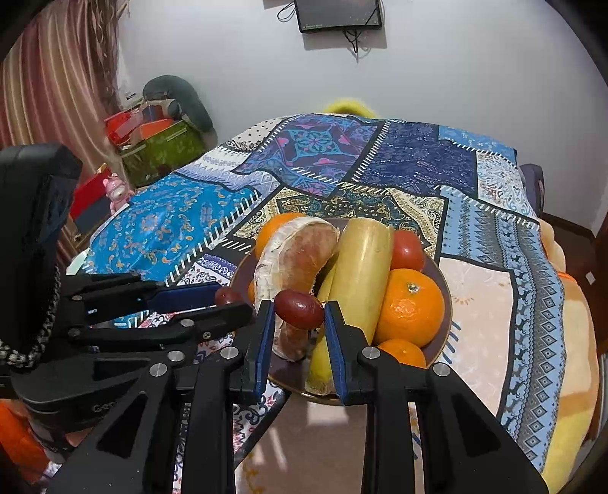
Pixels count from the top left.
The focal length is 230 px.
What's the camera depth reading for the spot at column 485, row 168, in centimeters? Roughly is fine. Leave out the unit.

30

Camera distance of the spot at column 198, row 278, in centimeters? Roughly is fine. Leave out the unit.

23

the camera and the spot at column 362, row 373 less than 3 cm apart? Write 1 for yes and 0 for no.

0

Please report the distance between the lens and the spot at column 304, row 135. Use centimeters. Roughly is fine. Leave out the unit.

43

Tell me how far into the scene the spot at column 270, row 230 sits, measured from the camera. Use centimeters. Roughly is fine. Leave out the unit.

20

